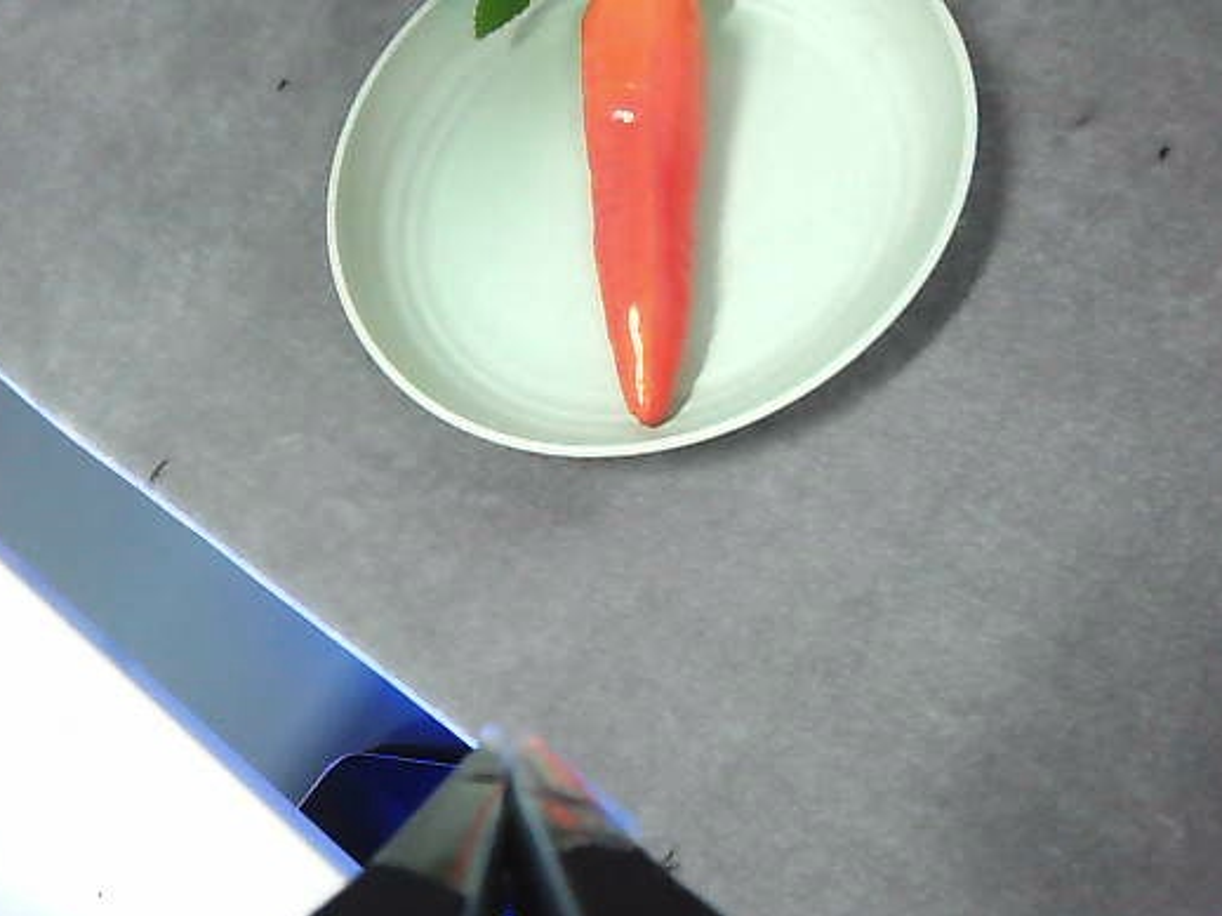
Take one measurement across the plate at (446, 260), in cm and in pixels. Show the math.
True size ≈ 18.9 cm
Opposite edges: (328, 228), (954, 228)
Apparent size = 954 − 328 = 626 px
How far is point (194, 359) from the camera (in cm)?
37.8
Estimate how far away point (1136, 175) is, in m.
0.303
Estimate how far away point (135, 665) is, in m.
0.393
